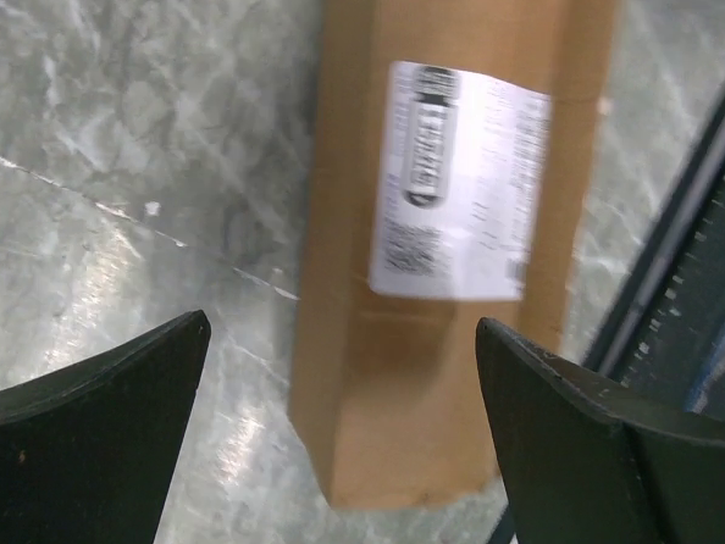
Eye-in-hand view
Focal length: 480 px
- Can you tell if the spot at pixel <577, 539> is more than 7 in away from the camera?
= no
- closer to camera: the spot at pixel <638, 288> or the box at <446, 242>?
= box at <446, 242>
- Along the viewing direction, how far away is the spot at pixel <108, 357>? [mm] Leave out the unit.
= 103
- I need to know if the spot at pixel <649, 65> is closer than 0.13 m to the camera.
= no
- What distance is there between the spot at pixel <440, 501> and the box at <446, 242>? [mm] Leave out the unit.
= 101
